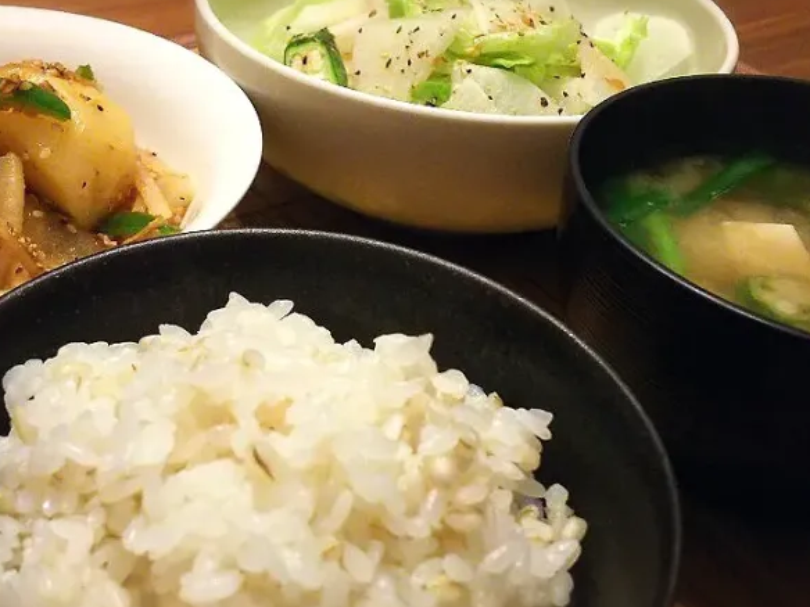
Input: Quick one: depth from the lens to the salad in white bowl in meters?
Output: 0.429 m
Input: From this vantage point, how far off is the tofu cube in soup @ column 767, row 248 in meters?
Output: 0.353 m
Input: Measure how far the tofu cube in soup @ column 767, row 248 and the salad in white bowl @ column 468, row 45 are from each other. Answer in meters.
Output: 0.118 m
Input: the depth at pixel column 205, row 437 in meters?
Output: 0.276 m
